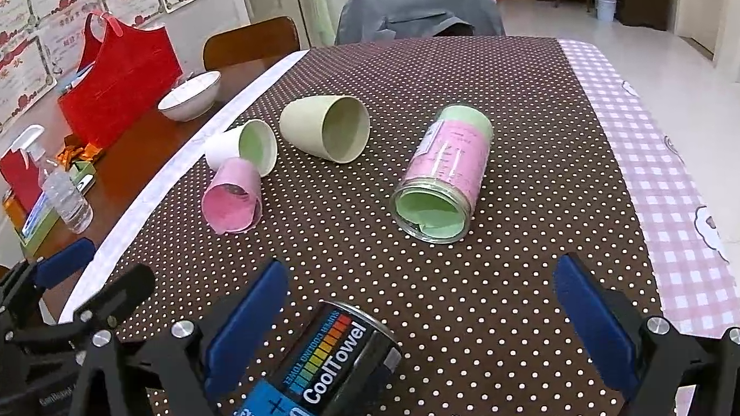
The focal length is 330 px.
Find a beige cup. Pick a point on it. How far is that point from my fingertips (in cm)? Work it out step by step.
Where the fingertips would meet: at (422, 256), depth ≈ 12.9 cm
Beige cup: at (338, 129), depth ≈ 40.3 cm
Forward = object depth - fingertip depth = 40.3 - 12.9 = 27.4 cm
Right of the fingertips ≈ -10.1 cm
Down from the fingertips ≈ -8.0 cm
Total distance = sqrt(forward^2 + right^2 + down^2) = sqrt(27.4^2 + (-10.1)^2 + (-8.0)^2) = 30.3 cm
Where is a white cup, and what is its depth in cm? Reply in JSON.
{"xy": [251, 141], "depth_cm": 39.1}
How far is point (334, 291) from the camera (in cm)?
26.1
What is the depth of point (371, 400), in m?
0.160
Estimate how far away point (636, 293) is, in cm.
21.2
